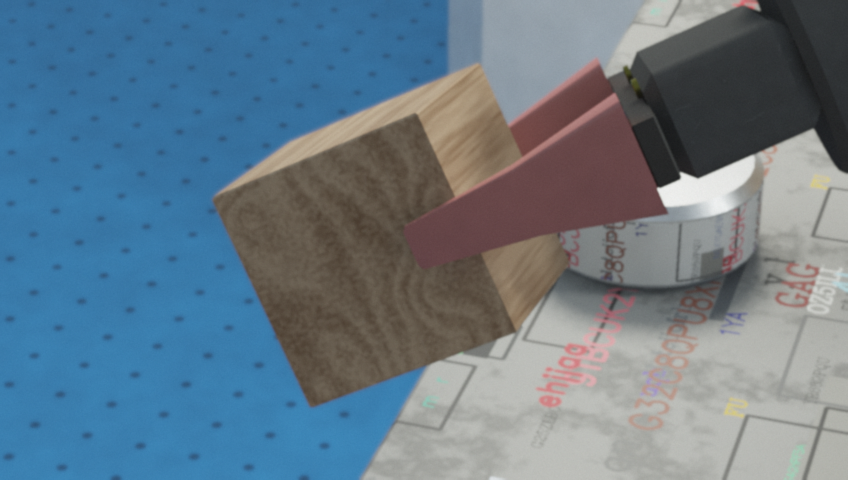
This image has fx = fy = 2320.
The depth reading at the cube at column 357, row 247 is 55.0 cm.
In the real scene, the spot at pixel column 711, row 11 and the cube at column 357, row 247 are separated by 52.7 cm, point to point.
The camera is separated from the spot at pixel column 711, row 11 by 104.6 cm.
